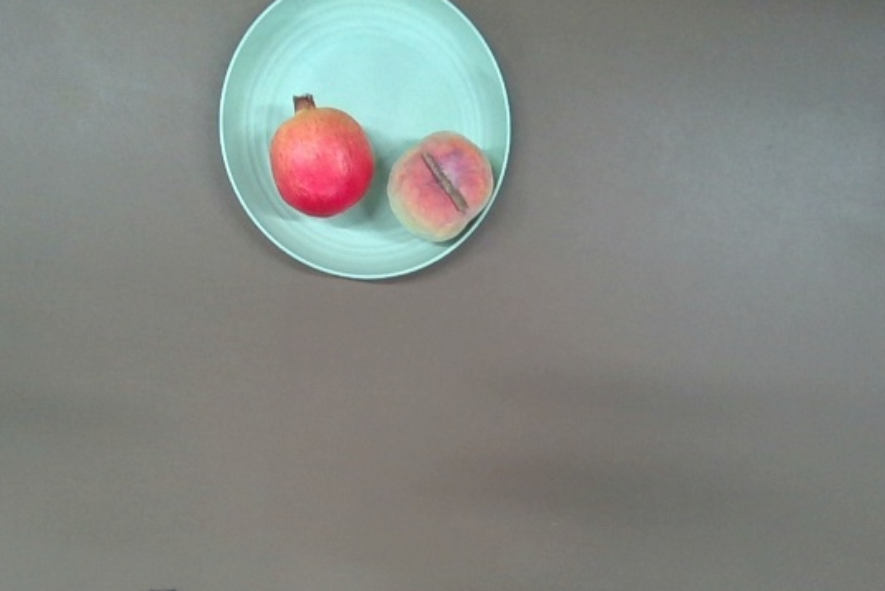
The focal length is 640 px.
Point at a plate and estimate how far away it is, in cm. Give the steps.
Position in the image: (376, 47)
Edges: (220, 128), (510, 128)
Span in pixels = 510 − 220 = 290 px
Actual span ≈ 23.0 cm
Distance = focal length × actual span / span in pixels = 640 × 23.0 / 290 = 50.8 cm
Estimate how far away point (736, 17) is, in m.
0.509
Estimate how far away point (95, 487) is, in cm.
58.4
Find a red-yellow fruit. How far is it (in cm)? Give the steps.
Position in the image: (321, 158)
Edges: (273, 137), (369, 185)
Span in pixels = √((369 − 273)² + (185 − 137)²) = 107 px
Actual span ≈ 7.5 cm
Distance = focal length × actual span / span in pixels = 640 × 7.5 / 107 = 44.9 cm
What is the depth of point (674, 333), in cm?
57.0
